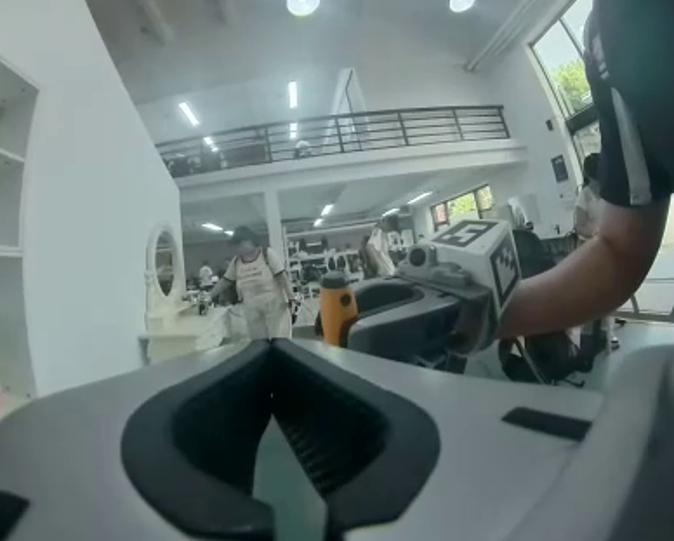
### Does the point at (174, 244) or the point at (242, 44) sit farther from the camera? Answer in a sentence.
Seen from the camera, of the point at (174, 244) and the point at (242, 44) the further one is the point at (242, 44).

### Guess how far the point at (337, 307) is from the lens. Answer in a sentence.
The z-distance from the camera to the point at (337, 307) is 0.21m.

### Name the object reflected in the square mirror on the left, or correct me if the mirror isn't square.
The mirror is oval, not square.

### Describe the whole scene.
A gripper with dark, ribbed jaws fills the foreground, and a person's arm reaches in from the right to hold a similar device with black-and-white square markers on it. Behind them is a bright, white-walled, two-level room with a railed balcony and ceiling lights. Several people stand in the background, and a white vanity with an oval mirror is on the left.

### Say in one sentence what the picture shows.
A wide-angle view over a gripper's dark jaws shows a person's arm holding another marker-covered device in a large white room with a balcony and people in the background.

